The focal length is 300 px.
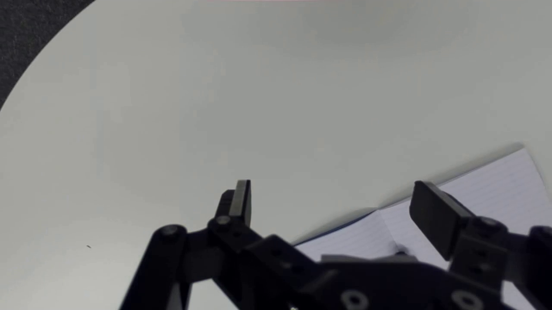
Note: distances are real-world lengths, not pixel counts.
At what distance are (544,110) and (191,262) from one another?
1.318 feet

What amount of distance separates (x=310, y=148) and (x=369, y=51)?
0.133 meters

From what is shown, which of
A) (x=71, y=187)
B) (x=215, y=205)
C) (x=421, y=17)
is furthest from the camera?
(x=71, y=187)

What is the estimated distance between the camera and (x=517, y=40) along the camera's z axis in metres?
0.315

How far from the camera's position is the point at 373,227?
376 millimetres

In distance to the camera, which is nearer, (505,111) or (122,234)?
(505,111)

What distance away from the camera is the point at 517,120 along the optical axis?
329mm

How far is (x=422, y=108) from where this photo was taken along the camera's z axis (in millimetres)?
343

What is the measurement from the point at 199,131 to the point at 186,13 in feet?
0.488

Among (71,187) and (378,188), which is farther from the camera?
(71,187)

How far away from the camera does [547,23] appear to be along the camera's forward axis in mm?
308

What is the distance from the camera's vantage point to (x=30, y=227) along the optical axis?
46.8 centimetres

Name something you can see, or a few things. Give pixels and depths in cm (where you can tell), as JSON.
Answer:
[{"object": "marker", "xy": [402, 252]}, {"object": "book", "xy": [487, 193], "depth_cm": 34.6}]

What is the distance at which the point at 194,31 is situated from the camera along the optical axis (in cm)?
37.0

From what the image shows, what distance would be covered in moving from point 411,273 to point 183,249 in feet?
0.233

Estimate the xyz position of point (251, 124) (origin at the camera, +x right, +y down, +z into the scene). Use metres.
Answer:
(-0.026, -0.039, 0.379)

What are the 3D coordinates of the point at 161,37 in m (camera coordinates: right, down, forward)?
(-0.141, -0.150, 0.378)

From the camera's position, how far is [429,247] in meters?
0.369
